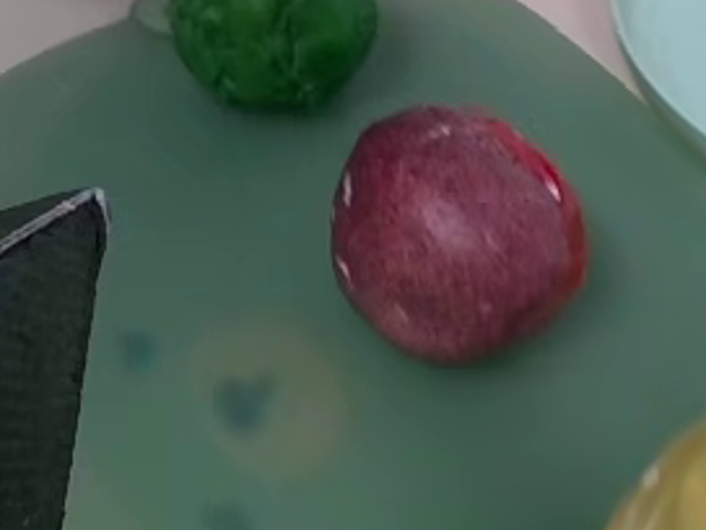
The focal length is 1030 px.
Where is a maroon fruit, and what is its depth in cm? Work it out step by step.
Location: (460, 245)
Endpoints: (358, 140), (544, 326)
Span in pixels = √((544 - 358)² + (326 - 140)²) = 263 px
Real span ≈ 6.1 cm
Depth = focal length × real span / span in pixels = 1030 × 6.1 / 263 = 23.9 cm
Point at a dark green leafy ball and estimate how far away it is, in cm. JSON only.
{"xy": [268, 3], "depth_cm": 28.2}
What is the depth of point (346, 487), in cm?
22.8
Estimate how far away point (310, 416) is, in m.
0.241
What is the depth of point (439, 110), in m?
0.246
